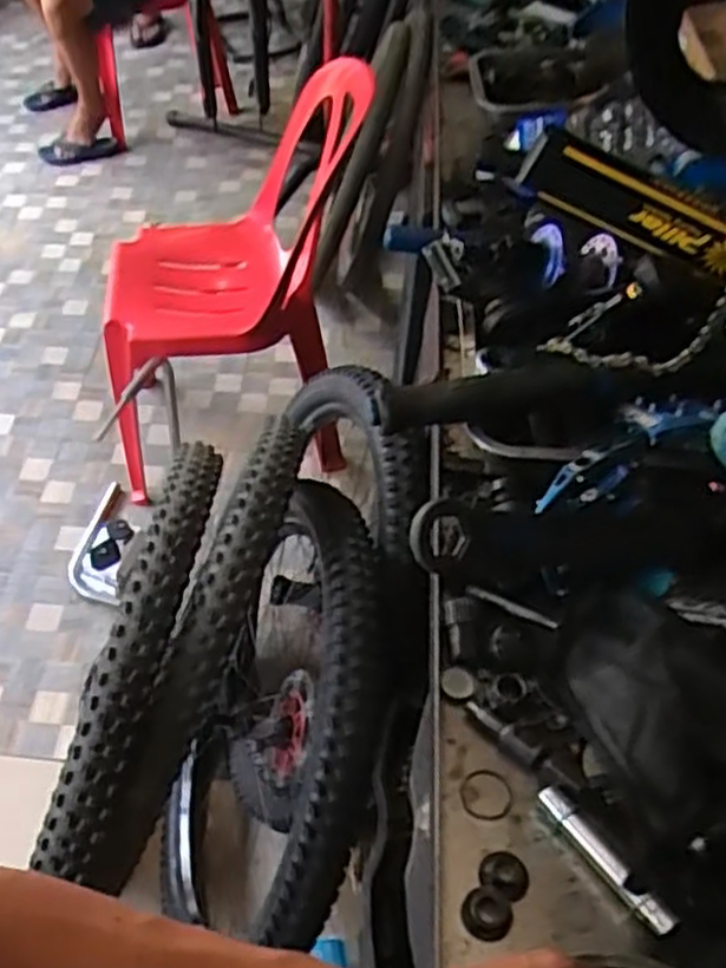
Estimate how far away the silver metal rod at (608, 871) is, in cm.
55.9
